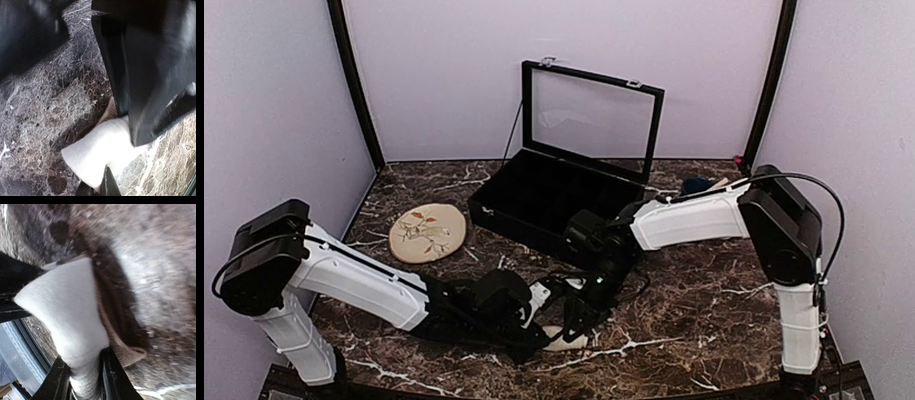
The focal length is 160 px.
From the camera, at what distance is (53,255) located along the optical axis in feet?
0.31

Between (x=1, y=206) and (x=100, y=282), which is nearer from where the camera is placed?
(x=100, y=282)

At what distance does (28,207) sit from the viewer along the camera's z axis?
0.09 m

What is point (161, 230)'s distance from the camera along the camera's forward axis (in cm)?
5.3

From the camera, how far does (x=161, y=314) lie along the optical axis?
6.8 centimetres

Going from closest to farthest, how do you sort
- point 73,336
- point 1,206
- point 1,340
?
point 73,336 → point 1,206 → point 1,340

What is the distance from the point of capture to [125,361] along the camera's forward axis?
0.09m

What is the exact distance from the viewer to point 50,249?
0.309 ft

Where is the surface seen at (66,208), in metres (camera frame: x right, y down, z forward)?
(-0.016, -0.051, 0.073)

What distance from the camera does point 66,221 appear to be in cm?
7.7

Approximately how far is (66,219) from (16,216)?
0.06m

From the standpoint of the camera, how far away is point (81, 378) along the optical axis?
68 millimetres

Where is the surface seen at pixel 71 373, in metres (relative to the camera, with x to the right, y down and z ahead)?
(-0.012, 0.034, 0.067)

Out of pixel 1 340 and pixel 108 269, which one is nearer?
pixel 108 269

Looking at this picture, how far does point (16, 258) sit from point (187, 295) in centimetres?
13.7

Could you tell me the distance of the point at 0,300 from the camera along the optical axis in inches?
2.44

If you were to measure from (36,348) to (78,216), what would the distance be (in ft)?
0.58

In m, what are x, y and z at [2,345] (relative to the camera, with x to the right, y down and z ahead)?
(-0.262, 0.121, 0.365)

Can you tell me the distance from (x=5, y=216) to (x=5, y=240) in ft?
0.08

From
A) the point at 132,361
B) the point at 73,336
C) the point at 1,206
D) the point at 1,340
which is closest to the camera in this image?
the point at 73,336

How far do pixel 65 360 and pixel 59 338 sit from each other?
0.42 inches
